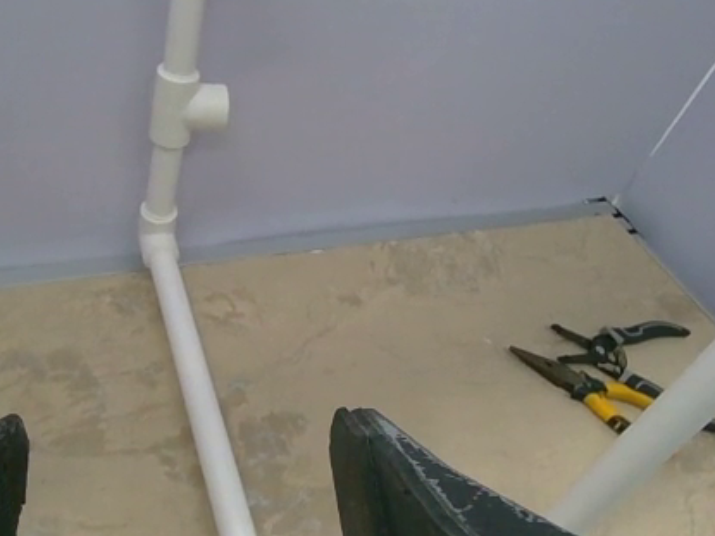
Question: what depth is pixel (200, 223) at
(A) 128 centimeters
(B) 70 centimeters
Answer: B

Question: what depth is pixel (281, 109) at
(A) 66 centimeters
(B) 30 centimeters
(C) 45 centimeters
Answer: A

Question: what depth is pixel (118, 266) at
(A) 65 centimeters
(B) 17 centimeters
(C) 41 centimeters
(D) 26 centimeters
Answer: A

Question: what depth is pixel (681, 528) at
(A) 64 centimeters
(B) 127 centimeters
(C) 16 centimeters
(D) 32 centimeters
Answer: A

